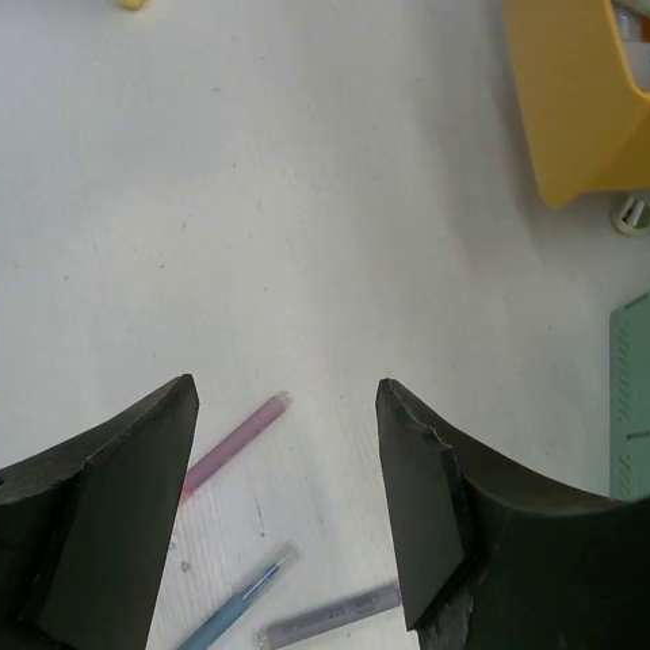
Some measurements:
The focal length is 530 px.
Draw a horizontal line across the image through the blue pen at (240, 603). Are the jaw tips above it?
Yes.
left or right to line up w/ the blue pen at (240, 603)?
Left, judging by the image.
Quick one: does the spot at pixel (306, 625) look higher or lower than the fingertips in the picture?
In the picture, the spot at pixel (306, 625) appears lower than the fingertips.
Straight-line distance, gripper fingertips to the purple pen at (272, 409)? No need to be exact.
18 centimeters away.
